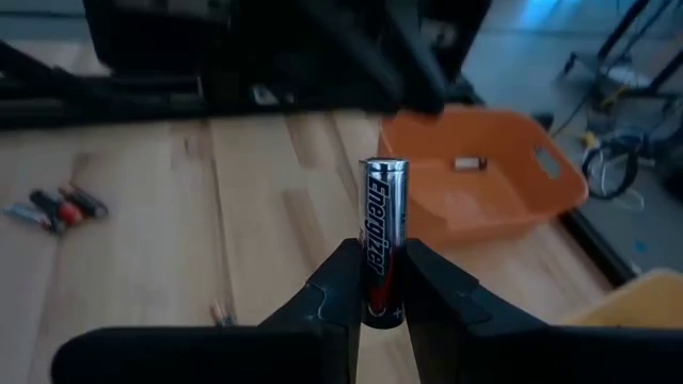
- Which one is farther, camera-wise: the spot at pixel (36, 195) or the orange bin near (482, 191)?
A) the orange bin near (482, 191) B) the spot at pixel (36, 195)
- A
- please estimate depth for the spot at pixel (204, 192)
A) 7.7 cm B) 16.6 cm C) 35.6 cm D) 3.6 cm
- C
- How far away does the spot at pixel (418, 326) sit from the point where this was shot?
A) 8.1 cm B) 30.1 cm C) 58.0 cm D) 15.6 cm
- A
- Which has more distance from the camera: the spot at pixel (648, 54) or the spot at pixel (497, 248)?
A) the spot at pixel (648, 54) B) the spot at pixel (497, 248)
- A
